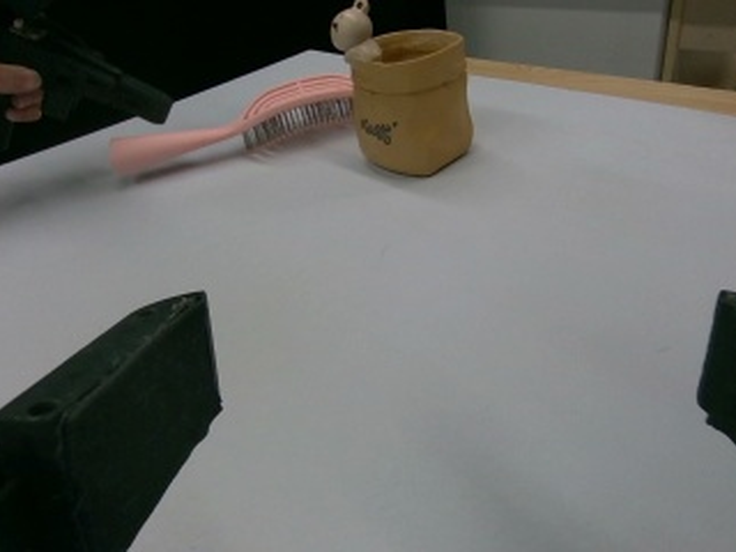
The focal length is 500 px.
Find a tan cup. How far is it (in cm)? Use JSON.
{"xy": [412, 120], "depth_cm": 31.5}
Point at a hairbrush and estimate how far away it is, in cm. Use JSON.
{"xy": [304, 106], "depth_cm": 42.6}
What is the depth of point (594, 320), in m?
0.215
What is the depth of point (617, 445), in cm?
16.9
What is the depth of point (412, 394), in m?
0.200
